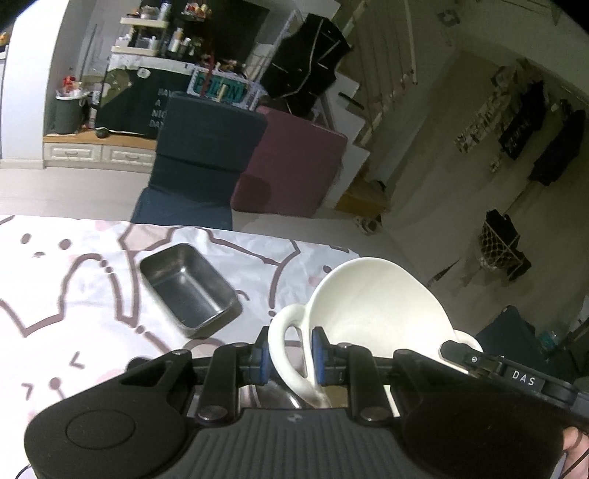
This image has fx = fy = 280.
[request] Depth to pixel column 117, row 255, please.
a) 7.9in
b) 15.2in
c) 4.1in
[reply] b)
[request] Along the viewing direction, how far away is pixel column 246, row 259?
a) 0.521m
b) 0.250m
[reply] a)
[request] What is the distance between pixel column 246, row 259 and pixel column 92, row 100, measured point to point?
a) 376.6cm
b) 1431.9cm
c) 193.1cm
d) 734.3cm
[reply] c)
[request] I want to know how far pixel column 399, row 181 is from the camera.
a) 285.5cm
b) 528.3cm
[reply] a)
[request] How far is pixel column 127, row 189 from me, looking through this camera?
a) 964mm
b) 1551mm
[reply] b)
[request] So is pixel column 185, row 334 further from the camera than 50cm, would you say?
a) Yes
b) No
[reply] b)
